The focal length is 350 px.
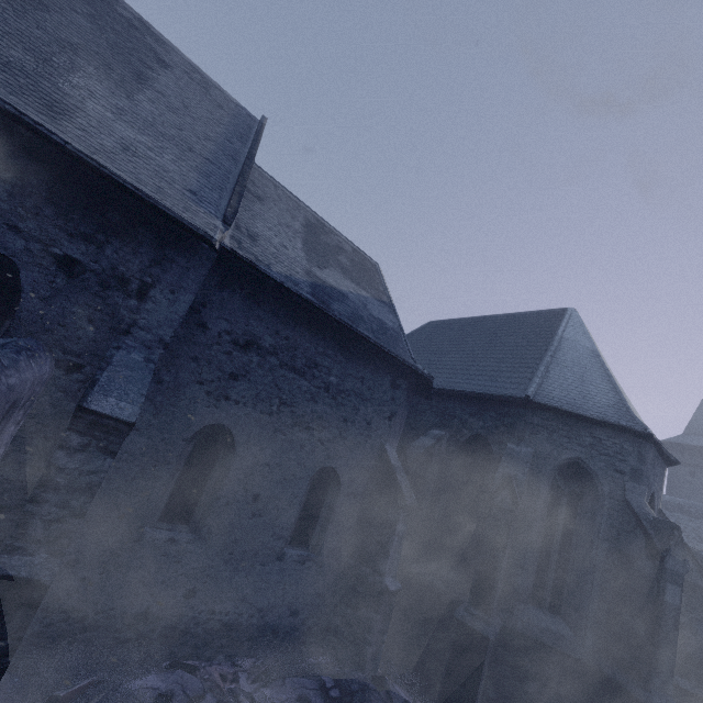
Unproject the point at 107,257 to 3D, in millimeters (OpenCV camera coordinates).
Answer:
(-3889, -1495, 5594)

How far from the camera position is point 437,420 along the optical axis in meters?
11.5

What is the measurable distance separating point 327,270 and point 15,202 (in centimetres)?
635

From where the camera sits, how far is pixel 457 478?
34.1 feet

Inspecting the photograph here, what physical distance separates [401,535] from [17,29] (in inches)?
480

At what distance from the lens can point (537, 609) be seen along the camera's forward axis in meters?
8.26

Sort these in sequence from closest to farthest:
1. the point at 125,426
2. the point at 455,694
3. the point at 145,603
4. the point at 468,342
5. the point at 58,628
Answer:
the point at 125,426 < the point at 58,628 < the point at 145,603 < the point at 455,694 < the point at 468,342

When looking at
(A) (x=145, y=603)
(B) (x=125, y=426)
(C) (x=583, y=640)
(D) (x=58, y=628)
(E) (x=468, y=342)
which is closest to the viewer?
(B) (x=125, y=426)

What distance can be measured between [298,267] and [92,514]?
6223 millimetres

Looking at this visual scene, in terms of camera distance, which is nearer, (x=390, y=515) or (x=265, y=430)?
(x=265, y=430)

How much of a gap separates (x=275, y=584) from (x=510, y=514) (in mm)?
5291

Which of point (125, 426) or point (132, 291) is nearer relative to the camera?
point (125, 426)

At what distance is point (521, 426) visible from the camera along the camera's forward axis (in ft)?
31.2

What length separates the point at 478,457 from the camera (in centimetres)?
1028

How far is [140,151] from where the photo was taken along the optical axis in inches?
248

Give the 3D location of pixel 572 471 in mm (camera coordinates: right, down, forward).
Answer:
(5731, 3114, 9102)

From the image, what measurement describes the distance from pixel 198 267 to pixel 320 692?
802cm

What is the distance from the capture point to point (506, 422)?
388 inches

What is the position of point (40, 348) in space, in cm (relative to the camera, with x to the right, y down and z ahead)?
(-427, -4, 482)

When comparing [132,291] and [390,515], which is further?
[390,515]

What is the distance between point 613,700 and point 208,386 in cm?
1003

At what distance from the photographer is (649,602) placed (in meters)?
7.07

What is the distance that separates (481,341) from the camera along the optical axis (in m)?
13.8
